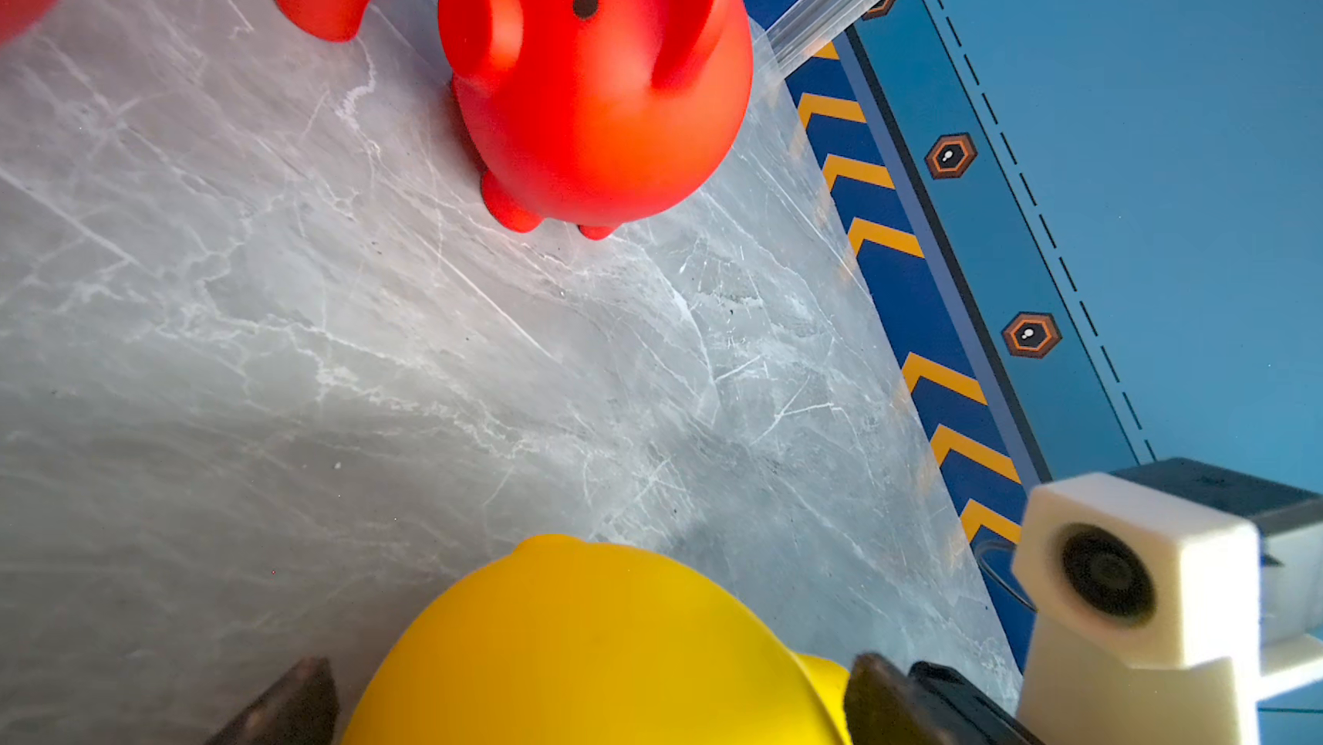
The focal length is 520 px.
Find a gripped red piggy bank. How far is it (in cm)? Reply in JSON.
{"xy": [597, 44], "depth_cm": 14.7}
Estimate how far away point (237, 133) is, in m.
0.149
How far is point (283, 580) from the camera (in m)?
0.124
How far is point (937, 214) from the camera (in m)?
0.576
